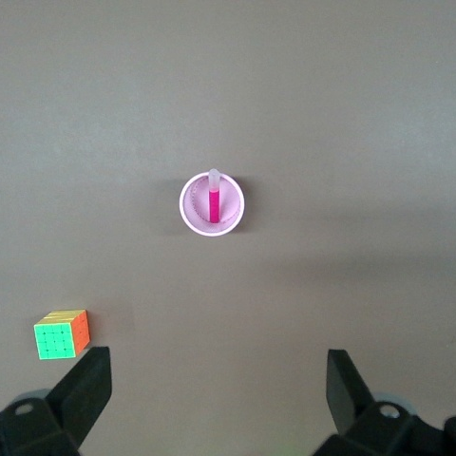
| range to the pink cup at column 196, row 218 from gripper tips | 41.7 cm. |
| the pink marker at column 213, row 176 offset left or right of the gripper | Left by 2.8 cm. |
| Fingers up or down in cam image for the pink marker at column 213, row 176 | Up. |
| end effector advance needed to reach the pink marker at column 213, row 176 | 33.3 cm. |
